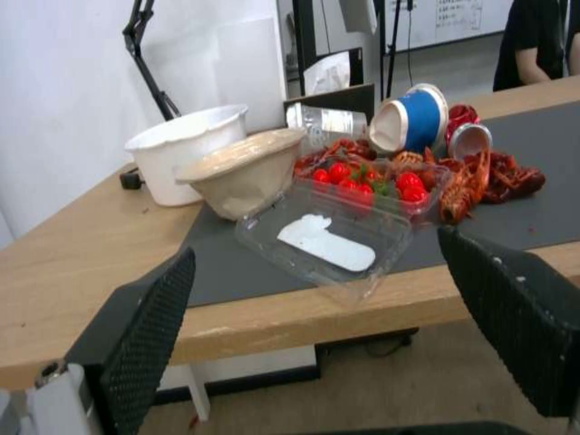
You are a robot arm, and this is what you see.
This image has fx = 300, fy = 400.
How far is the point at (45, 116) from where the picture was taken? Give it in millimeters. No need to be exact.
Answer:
791mm.
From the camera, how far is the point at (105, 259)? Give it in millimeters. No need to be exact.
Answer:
381mm.
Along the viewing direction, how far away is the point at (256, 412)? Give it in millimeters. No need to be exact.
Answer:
1037mm.
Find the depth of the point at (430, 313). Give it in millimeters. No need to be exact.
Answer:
234mm.
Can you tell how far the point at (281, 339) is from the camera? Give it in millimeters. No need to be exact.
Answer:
242mm.
